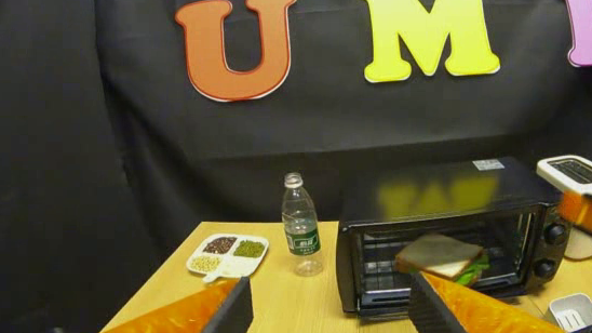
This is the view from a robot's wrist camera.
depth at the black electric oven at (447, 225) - 0.41 metres
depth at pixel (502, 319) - 0.10 metres
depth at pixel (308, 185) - 0.86 metres
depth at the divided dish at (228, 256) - 0.68 metres
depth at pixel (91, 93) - 0.80 metres
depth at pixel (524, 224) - 0.42 metres
